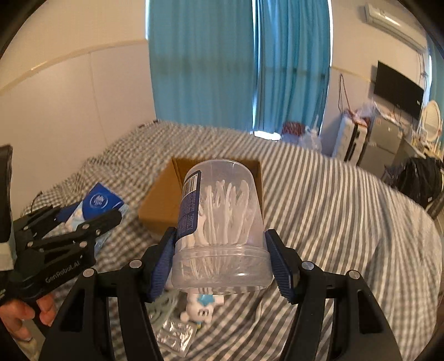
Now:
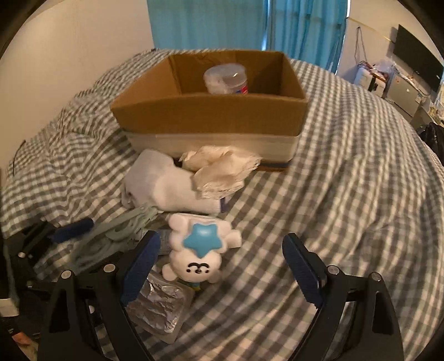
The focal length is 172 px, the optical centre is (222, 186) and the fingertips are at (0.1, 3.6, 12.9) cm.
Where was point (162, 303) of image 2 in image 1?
[178, 333]
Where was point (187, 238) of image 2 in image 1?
[199, 298]
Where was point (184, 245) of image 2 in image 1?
[197, 301]
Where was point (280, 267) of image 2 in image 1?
[247, 315]
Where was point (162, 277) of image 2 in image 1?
[179, 319]
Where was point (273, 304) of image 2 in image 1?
[242, 334]
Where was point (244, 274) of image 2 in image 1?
[226, 318]
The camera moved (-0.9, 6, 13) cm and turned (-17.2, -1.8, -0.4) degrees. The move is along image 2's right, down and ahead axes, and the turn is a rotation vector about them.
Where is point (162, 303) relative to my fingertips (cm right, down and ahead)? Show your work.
Match in image 1: (178, 333)
Lens distortion: too large to triangulate
Depth by eye ≈ 13.1 cm
Right of the camera ≈ -5.8 cm
Down from the camera ≈ 11.3 cm
From the fingertips = (right, down, depth) - fingertips = (-5.8, 11.3, 13.1) - (0.1, 3.6, 12.9) = (-5.9, 7.7, 0.2) cm
Between the fingers? no
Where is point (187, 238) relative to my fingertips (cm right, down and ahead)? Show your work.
Match in image 1: (199, 298)
Lens distortion: too large to triangulate
Depth by eye ≈ 13.0 cm
Right of the camera ≈ -2.7 cm
Down from the camera ≈ 4.2 cm
From the fingertips = (right, down, depth) - fingertips = (-2.7, 4.2, 13.0) - (0.1, 3.6, 12.9) = (-2.8, 0.6, 0.1) cm
Between the fingers? maybe
